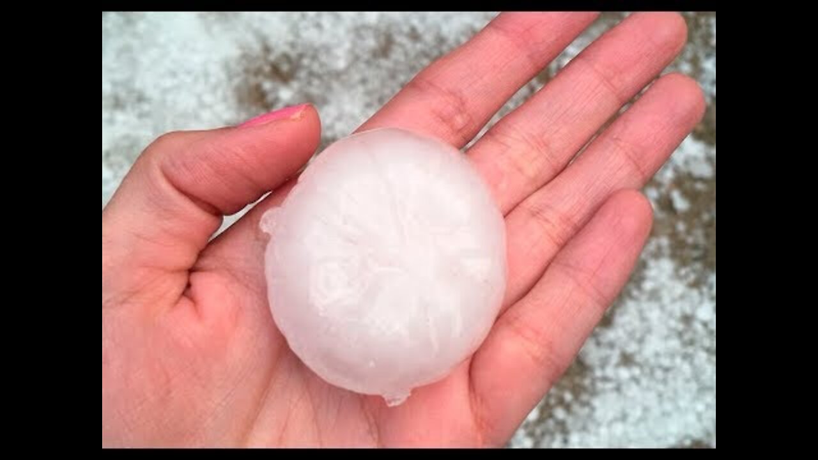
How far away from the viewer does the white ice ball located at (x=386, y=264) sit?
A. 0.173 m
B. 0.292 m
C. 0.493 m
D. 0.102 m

B.

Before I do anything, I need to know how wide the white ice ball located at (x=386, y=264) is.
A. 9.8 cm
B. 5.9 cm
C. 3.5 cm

B.

